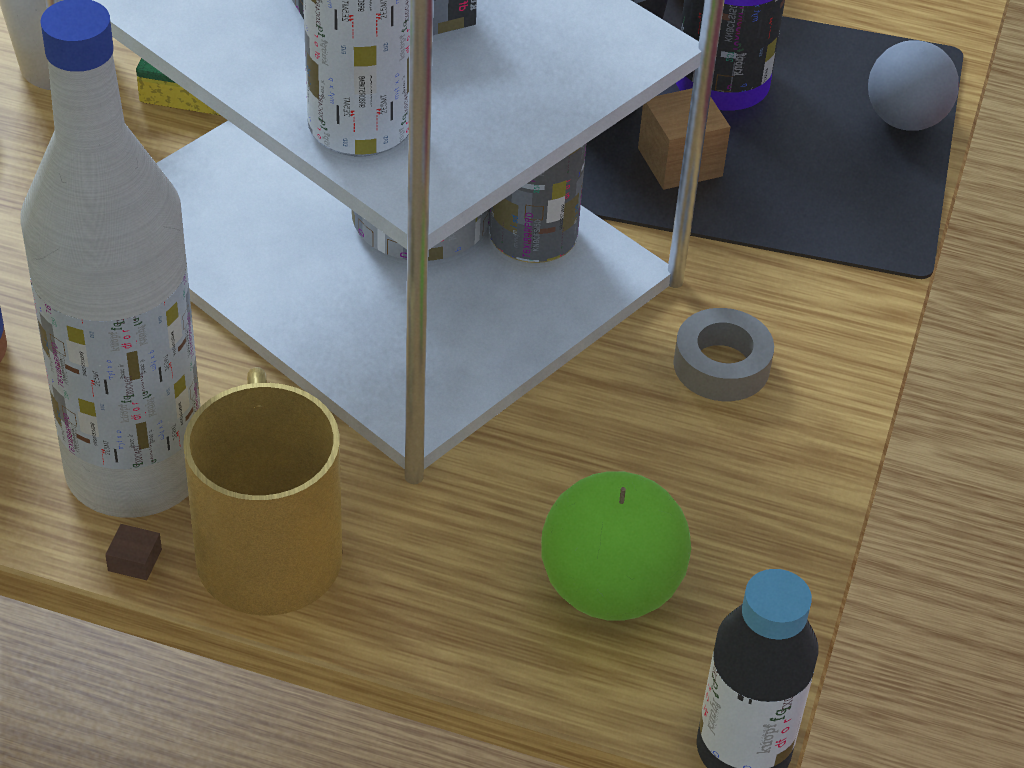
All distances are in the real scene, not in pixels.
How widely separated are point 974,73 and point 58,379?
0.67 meters

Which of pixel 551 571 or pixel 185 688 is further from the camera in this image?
pixel 185 688

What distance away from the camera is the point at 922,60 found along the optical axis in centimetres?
132.6

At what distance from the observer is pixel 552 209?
1.22 metres

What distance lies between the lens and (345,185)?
41.40 inches

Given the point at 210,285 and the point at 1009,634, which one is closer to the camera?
the point at 210,285

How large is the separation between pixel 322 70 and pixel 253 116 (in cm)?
7.0

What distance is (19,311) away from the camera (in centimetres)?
122.8

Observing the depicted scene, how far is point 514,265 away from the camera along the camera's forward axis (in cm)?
125.6

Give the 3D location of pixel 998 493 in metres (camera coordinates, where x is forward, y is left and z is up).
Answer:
(2.269, -0.518, -0.117)

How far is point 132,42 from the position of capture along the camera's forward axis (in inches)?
44.27

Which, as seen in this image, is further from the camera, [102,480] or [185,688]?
[185,688]

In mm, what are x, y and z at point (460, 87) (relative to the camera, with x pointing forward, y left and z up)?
(1106, 27, 154)

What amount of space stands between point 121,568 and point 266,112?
0.808ft

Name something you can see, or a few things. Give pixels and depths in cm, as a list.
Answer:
- bottle [108, 283]: 100.1 cm
- block [671, 136]: 129.0 cm

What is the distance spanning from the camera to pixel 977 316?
2.45 metres

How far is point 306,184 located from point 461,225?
0.886 ft

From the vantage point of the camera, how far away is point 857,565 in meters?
2.19
